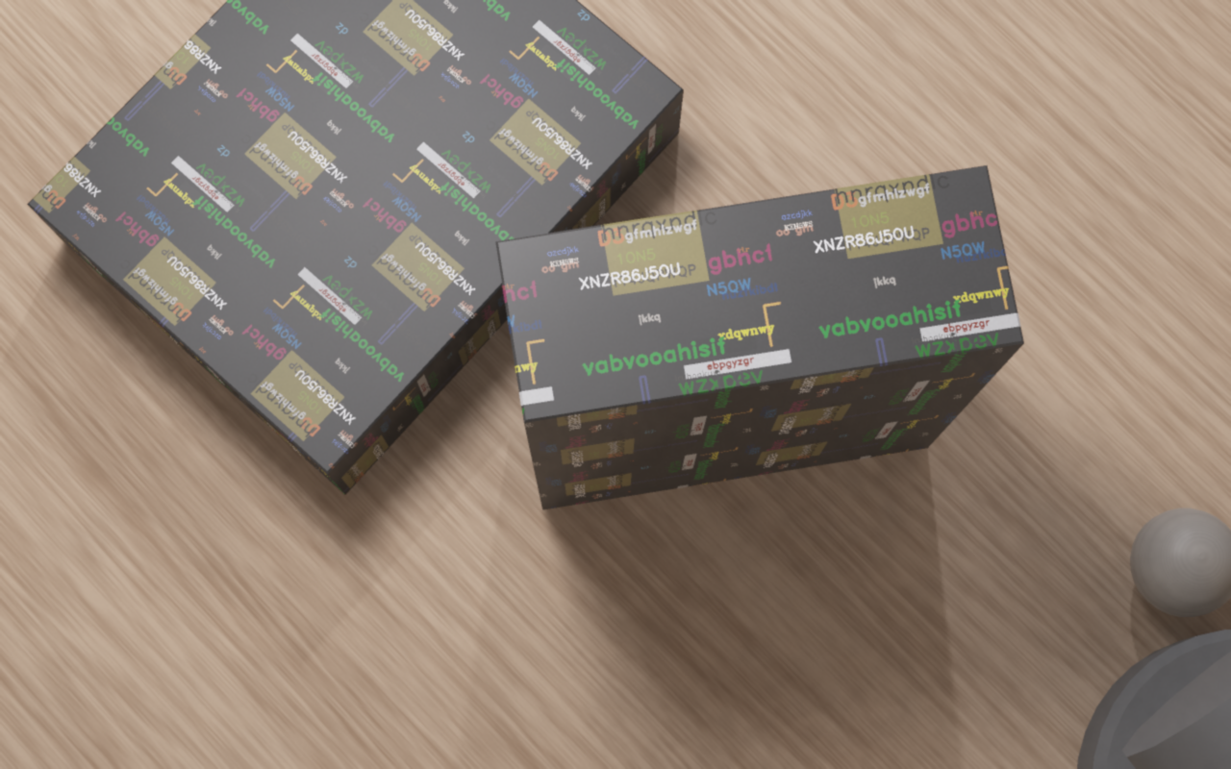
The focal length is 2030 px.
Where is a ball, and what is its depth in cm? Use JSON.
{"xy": [1183, 562], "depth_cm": 77.9}
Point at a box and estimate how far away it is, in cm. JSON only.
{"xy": [355, 194], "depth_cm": 79.2}
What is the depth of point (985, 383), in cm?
69.8
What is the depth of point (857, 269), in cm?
64.2
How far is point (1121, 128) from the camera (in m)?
0.857
